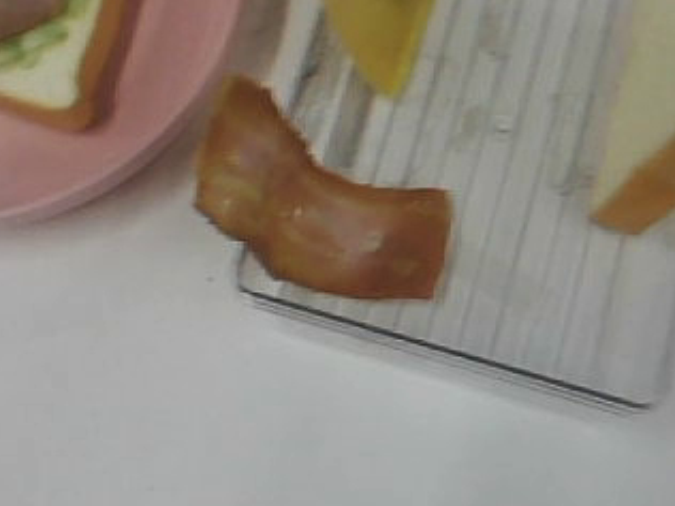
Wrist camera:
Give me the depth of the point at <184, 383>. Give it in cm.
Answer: 35.7
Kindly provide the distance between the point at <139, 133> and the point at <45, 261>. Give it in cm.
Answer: 5.5
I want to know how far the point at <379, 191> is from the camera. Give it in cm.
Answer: 37.2
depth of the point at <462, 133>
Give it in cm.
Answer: 38.4
